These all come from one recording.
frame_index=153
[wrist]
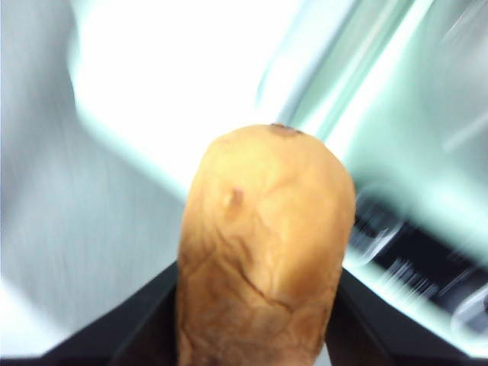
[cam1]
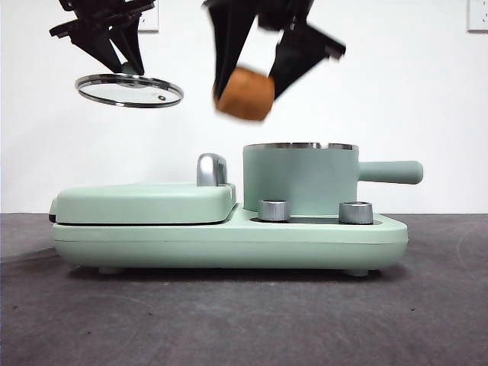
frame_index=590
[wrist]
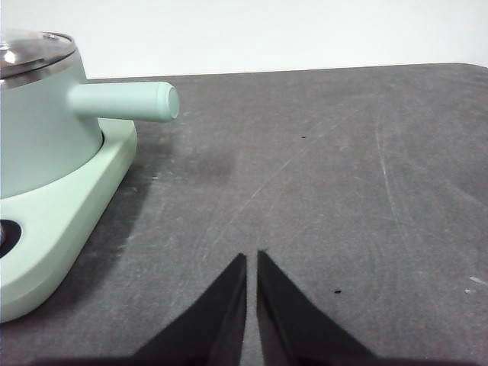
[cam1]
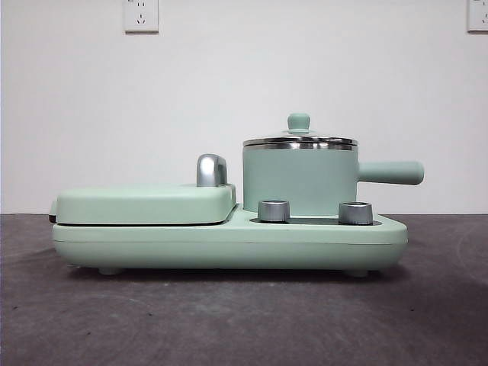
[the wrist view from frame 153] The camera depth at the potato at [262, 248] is 75 mm.
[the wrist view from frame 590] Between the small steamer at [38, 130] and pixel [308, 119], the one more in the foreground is the small steamer at [38, 130].
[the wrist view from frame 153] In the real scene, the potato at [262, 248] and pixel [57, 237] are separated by 328 mm, point to point.
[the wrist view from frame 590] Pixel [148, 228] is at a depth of 315 mm.
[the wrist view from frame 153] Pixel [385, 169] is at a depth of 218 mm.
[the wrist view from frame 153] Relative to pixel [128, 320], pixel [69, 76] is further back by 254 mm.
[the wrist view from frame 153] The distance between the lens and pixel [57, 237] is 338 mm.
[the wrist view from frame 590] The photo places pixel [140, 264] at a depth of 279 mm.
